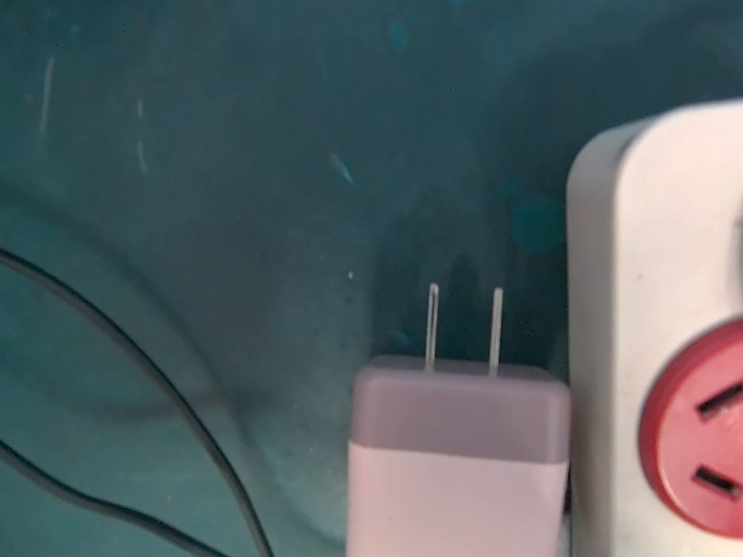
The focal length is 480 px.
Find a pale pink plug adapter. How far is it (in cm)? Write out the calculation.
Position in the image: (457, 428)
Edges: (348, 447), (567, 468)
Size in the image = √((567 - 348)² + (468 - 447)²) = 220 px
True size ≈ 3.8 cm
Depth = focal length · true size / size in the image = 480 · 3.8 / 220 = 8.3 cm
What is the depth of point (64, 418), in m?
0.128
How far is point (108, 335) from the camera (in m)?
0.117
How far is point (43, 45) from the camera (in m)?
0.104
